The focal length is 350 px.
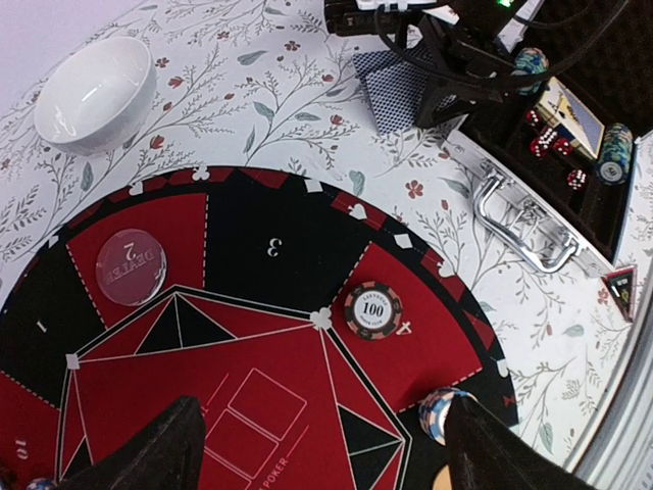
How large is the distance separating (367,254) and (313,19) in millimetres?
279

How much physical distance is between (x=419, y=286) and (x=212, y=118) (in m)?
0.229

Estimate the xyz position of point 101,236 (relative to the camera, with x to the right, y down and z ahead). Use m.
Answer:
(-0.186, -0.004, 0.250)

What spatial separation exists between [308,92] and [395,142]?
9.4cm

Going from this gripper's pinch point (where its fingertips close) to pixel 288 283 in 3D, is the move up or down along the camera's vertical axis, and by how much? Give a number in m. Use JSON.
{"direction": "up", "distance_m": 0.021}

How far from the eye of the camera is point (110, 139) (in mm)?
231

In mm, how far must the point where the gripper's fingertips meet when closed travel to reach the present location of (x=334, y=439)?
154

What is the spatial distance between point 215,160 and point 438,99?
189mm

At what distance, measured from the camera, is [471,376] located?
0.239m

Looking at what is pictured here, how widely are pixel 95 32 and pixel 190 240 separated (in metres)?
0.336

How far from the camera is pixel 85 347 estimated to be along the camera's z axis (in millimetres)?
222

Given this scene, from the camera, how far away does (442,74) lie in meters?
0.217

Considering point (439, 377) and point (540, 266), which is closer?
point (439, 377)

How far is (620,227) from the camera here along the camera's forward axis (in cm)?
26.0

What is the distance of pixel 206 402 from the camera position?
0.221m

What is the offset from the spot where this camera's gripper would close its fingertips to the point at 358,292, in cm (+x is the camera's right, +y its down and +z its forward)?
(2.3, -1.6, 14.3)

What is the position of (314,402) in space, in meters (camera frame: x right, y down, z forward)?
(-0.006, 0.114, 0.227)

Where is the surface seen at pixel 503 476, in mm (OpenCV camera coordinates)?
(39, 51, 57)

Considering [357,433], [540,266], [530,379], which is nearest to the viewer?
[357,433]

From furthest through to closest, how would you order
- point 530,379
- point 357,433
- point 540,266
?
1. point 540,266
2. point 530,379
3. point 357,433

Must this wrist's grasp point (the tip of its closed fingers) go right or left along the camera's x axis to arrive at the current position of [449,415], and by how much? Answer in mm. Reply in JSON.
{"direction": "right", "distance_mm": 38}

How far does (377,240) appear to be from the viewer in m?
0.266

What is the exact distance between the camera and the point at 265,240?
260mm

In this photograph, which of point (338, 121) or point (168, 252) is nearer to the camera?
point (168, 252)

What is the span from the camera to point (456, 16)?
0.207 m

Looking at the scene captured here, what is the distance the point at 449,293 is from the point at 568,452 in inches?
7.87
